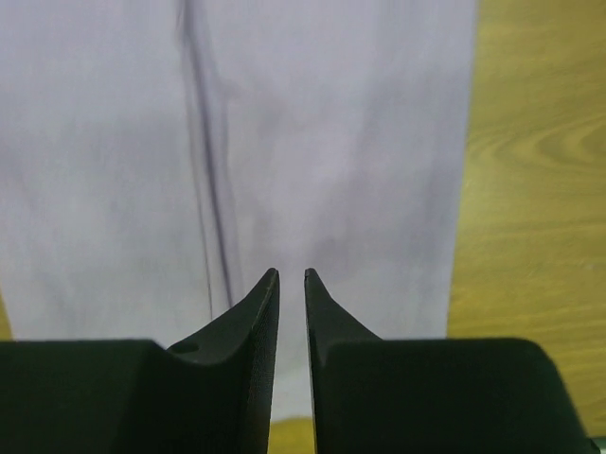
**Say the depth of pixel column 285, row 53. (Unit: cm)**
15.9

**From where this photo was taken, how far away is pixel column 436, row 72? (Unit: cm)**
16.4

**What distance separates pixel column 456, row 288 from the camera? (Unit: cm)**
20.2

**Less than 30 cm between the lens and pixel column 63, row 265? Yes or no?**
yes

